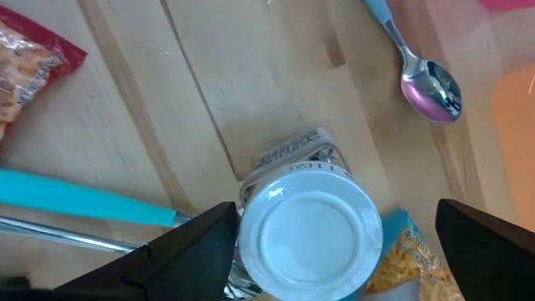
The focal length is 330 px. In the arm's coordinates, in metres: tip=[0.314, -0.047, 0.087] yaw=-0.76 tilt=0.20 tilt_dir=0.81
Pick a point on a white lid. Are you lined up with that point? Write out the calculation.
White lid: at (309, 235)
Spot straight below the gripper: (344, 219)
Offset right in the picture ≈ -0.011 m
Offset up in the picture ≈ -0.003 m
Picture right, in the arm's axes = (cos(yaw), sin(yaw)) = (cos(-0.76), sin(-0.76)) = (0.725, -0.689)
Picture up, in the arm's axes = (-sin(yaw), cos(yaw)) = (0.689, 0.725)
Move = offset right × picture right + offset up × picture up = -0.011 × (0.725, -0.689) + (-0.003) × (0.689, 0.725) = (-0.010, 0.005) m
Goal = tip + move = (0.314, -0.047) + (-0.010, 0.005) = (0.304, -0.042) m
Distance to move = √((-0.010)² + 0.005²) = 0.011 m
Lined up (within 0.02 m)? 0.011 < 0.02, so yes
